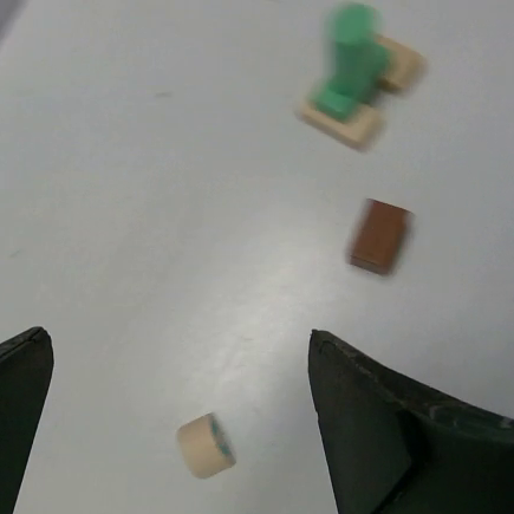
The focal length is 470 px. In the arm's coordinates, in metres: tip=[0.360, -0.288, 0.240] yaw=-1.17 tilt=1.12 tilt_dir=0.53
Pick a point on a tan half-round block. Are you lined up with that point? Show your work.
Tan half-round block: pixel (205, 448)
Spot straight below the gripper: (267, 369)
Gap right in the image ~ -0.047 m
Gap up in the image ~ -0.058 m
Image right, in the arm's axes = (cos(yaw), sin(yaw)) = (cos(-1.17), sin(-1.17)) = (0.390, -0.921)
Image up, in the arm's axes = (-sin(yaw), cos(yaw)) = (0.921, 0.390)
Move = gap right * image right + gap up * image up = -0.047 * (0.390, -0.921) + (-0.058) * (0.921, 0.390) = (-0.072, 0.021) m
New position = tip + move = (0.360, -0.288) + (-0.072, 0.021) = (0.288, -0.267) m
Length of the move = sqrt((-0.072)**2 + 0.021**2) = 0.075 m
Lined up (within 0.02 m)? 0.075 >= 0.02, so no
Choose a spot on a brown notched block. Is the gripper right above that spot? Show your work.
Brown notched block: pixel (375, 248)
Spot straight below the gripper: (267, 369)
Gap right in the image ~ 0.082 m
Gap up in the image ~ 0.080 m
Image right, in the arm's axes = (cos(yaw), sin(yaw)) = (cos(-1.17), sin(-1.17)) = (0.390, -0.921)
Image up, in the arm's axes = (-sin(yaw), cos(yaw)) = (0.921, 0.390)
Move = gap right * image right + gap up * image up = 0.082 * (0.390, -0.921) + 0.080 * (0.921, 0.390) = (0.106, -0.044) m
New position = tip + move = (0.360, -0.288) + (0.106, -0.044) = (0.466, -0.332) m
Length of the move = sqrt(0.106**2 + (-0.044)**2) = 0.115 m
Lined up (within 0.02 m)? 0.115 >= 0.02, so no
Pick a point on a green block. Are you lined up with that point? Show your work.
Green block: pixel (359, 59)
Spot straight below the gripper: (267, 369)
Gap right in the image ~ 0.080 m
Gap up in the image ~ 0.207 m
Image right, in the arm's axes = (cos(yaw), sin(yaw)) = (cos(-1.17), sin(-1.17)) = (0.390, -0.921)
Image up, in the arm's axes = (-sin(yaw), cos(yaw)) = (0.921, 0.390)
Move = gap right * image right + gap up * image up = 0.080 * (0.390, -0.921) + 0.207 * (0.921, 0.390) = (0.222, 0.007) m
New position = tip + move = (0.360, -0.288) + (0.222, 0.007) = (0.582, -0.281) m
Length of the move = sqrt(0.222**2 + 0.007**2) = 0.222 m
Lined up (within 0.02 m)? 0.222 >= 0.02, so no
